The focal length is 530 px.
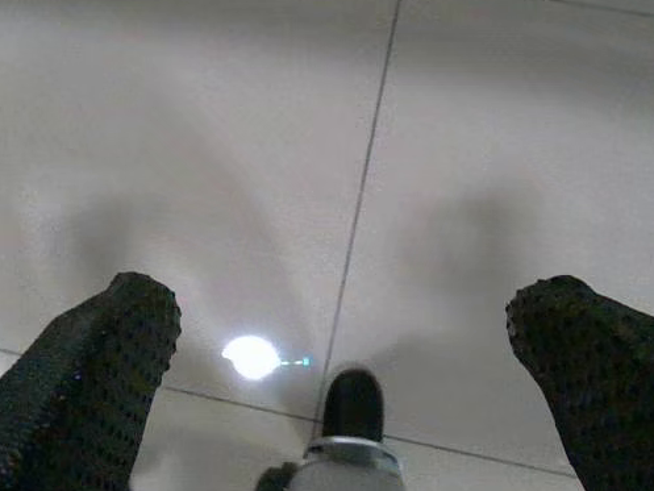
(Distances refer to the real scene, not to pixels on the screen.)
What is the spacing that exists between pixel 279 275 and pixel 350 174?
14.5 cm

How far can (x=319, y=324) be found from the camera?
1.992 feet

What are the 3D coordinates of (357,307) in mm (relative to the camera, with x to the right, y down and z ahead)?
(34, 71, 607)

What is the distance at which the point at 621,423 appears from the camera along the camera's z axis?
0.076m

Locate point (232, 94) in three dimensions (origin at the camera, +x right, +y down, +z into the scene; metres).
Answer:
(-0.117, -0.185, 0.644)

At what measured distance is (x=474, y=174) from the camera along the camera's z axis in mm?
615

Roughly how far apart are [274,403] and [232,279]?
150 millimetres

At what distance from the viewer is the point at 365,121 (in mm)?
629

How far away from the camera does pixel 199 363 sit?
608 mm

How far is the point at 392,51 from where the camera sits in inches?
25.08

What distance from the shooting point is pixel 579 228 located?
601 millimetres

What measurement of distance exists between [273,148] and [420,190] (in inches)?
7.14

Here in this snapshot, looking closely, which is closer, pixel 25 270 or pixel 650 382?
pixel 650 382

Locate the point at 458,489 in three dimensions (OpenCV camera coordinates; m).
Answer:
(0.143, 0.265, 0.575)

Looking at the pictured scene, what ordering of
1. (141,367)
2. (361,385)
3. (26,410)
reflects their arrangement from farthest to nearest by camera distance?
(361,385) > (141,367) > (26,410)

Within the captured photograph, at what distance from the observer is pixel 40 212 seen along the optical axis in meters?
0.638

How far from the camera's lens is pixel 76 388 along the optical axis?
6.5cm

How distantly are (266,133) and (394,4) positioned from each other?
0.724 ft

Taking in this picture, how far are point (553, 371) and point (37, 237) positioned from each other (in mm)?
667

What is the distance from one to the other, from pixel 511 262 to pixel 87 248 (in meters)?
0.496

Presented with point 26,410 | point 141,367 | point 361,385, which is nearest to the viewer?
point 26,410

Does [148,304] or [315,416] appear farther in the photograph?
[315,416]

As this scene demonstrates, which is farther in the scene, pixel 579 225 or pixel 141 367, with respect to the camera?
pixel 579 225
